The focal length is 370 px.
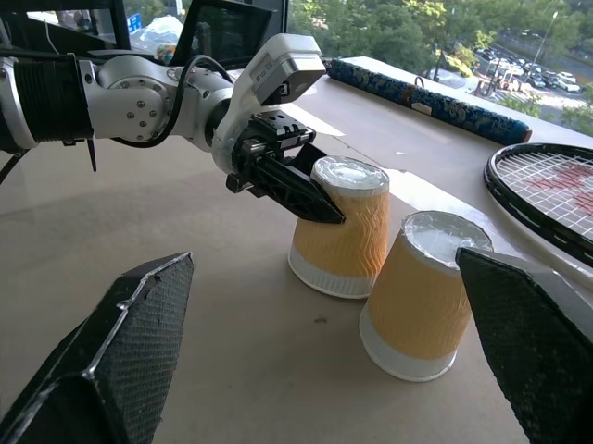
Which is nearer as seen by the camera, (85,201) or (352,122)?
(85,201)

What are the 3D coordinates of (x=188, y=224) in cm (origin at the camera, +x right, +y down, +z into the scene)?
(-8.8, 0.2, 31.3)

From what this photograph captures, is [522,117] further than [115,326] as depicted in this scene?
Yes

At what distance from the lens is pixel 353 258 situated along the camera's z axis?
0.252 m

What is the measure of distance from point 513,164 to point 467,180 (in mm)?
68

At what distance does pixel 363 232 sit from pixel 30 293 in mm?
228

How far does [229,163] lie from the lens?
28.2 cm

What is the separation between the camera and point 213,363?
0.211m

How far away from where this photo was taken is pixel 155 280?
0.079m

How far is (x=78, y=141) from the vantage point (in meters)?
0.295

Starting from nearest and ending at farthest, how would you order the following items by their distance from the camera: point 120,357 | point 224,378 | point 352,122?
1. point 120,357
2. point 224,378
3. point 352,122

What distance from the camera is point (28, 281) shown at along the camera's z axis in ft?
0.825

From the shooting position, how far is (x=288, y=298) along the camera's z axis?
0.832 feet

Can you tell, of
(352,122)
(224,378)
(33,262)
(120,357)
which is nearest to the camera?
(120,357)

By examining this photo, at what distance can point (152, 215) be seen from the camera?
31.9cm

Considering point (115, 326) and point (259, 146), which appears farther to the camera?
point (259, 146)

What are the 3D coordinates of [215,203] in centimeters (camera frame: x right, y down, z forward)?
(-7.1, -1.8, 34.3)

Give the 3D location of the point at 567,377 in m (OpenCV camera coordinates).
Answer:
(0.047, 0.027, 0.062)

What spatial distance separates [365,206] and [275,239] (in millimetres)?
94

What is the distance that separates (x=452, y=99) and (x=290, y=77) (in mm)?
437

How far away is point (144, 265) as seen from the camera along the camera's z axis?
0.086m

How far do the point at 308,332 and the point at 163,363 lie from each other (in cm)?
16.2

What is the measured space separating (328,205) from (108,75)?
0.190 metres
